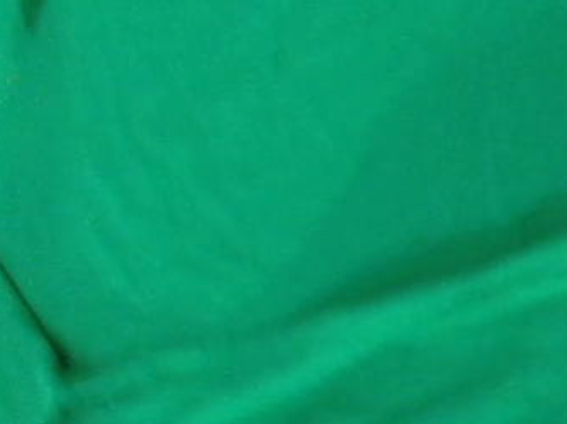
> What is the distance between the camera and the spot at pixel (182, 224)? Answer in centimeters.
35.3 cm
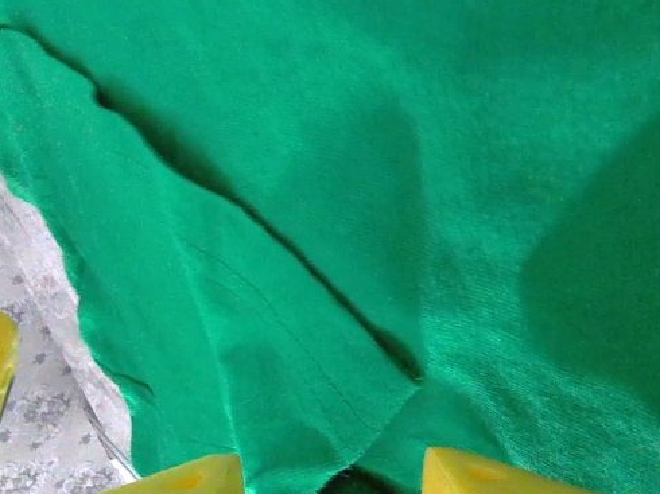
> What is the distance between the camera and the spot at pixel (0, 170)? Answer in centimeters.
26.3 cm
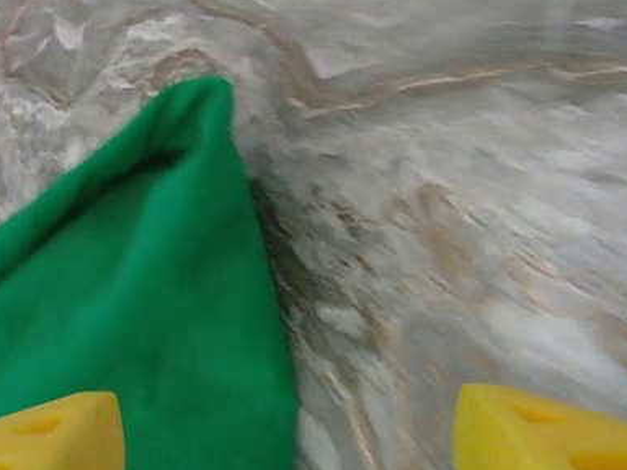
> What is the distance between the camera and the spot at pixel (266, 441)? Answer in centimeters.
19.9 cm
